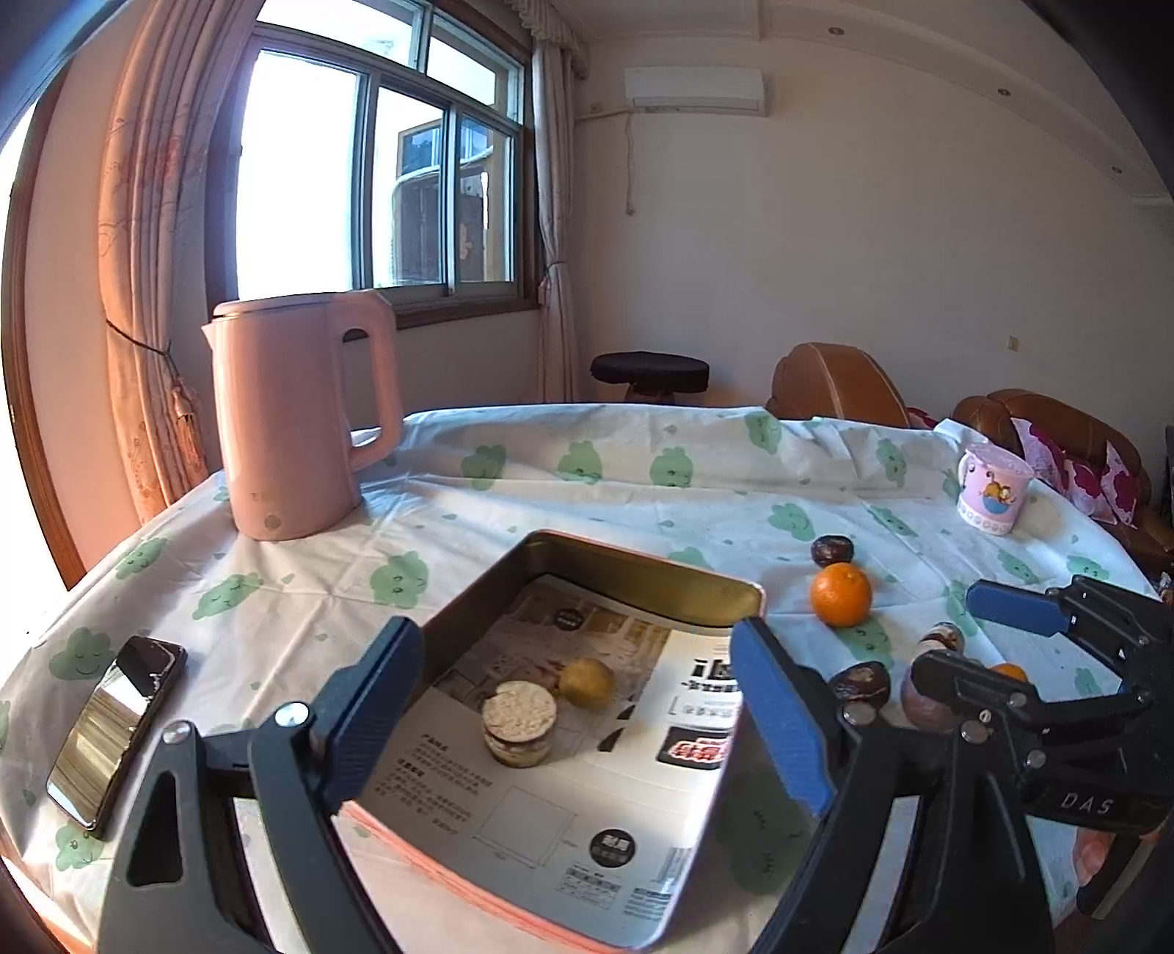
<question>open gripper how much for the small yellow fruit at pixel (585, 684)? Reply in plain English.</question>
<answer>I'd estimate 2.8 centimetres.</answer>
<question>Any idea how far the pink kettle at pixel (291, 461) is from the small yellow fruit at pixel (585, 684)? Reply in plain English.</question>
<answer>About 30.6 centimetres apart.</answer>
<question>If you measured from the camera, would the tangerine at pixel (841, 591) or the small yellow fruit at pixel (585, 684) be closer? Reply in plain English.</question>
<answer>The small yellow fruit.</answer>
